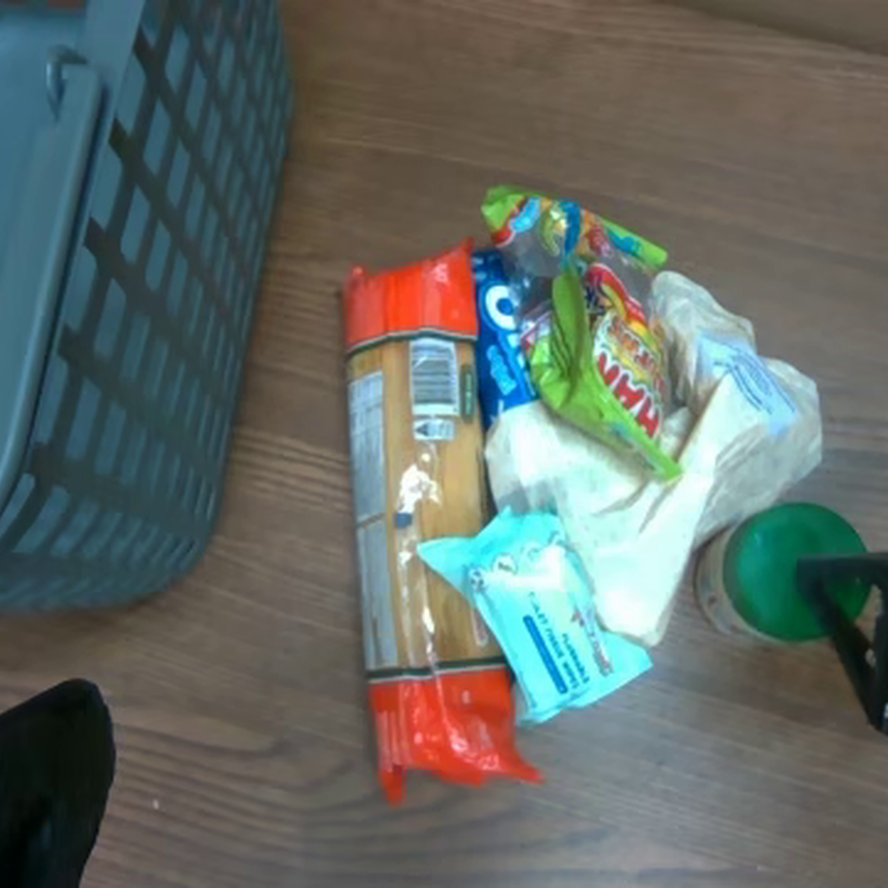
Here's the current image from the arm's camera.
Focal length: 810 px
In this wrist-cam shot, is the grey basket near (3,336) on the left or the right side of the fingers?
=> left
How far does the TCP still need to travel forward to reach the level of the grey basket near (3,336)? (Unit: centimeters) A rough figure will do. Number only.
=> 12
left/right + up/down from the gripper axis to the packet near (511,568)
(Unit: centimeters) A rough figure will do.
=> left 1, then down 15
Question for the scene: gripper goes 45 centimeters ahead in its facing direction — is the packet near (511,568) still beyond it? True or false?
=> false
